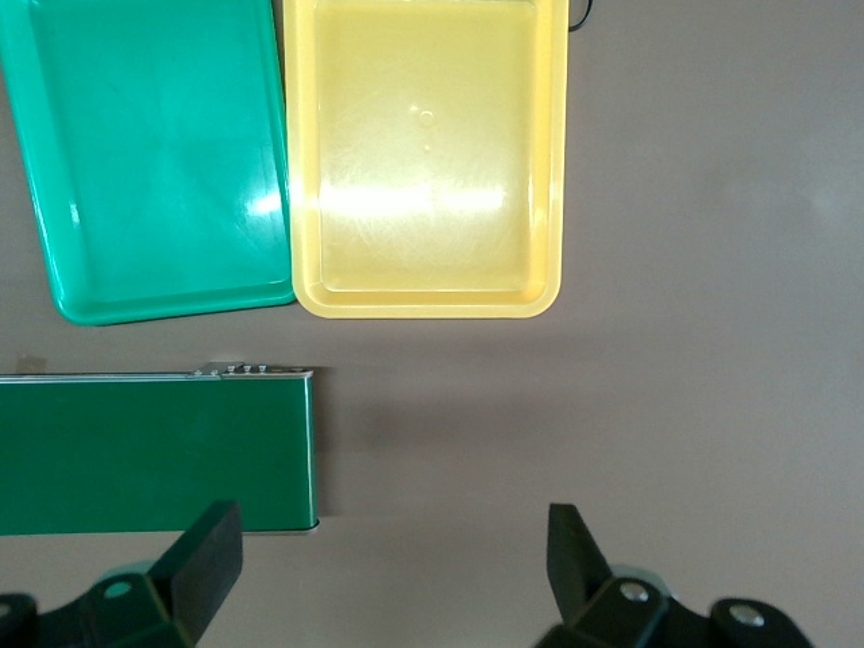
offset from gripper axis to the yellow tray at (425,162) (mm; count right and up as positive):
5, 181
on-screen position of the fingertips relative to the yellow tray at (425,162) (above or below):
below
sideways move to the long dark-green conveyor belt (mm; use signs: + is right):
-255
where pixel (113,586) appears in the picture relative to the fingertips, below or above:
below
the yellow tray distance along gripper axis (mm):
385
